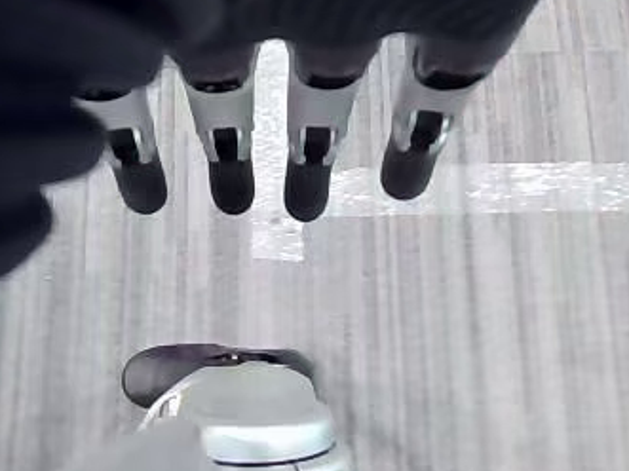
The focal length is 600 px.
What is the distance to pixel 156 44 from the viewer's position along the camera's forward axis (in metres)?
0.07

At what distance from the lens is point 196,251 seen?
0.68m

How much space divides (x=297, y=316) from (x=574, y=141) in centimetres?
38.1

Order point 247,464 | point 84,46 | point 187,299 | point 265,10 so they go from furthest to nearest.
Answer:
point 187,299 → point 247,464 → point 265,10 → point 84,46

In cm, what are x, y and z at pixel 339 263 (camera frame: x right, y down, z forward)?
(2.6, 3.2, 69.1)

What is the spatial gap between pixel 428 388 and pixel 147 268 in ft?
1.11

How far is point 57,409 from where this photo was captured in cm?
60.6

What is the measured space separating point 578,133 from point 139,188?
643 millimetres

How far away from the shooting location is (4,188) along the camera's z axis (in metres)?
0.07

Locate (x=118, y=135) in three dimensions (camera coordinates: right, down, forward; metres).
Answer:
(-0.070, -0.036, 0.210)

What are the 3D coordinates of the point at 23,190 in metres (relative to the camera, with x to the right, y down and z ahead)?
(-0.035, -0.005, 0.069)

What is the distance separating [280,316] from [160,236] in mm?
165

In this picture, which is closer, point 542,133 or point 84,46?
point 84,46

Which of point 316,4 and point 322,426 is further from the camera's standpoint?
point 322,426

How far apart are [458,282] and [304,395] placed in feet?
1.29

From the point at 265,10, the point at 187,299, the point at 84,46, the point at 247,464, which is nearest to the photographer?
the point at 84,46

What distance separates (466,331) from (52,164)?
0.65m

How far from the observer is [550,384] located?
2.221 feet

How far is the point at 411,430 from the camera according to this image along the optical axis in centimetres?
64.9

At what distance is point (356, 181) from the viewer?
0.72 meters

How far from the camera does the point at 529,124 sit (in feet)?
2.47

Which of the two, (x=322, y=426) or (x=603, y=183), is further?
(x=603, y=183)

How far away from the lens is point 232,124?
155 millimetres
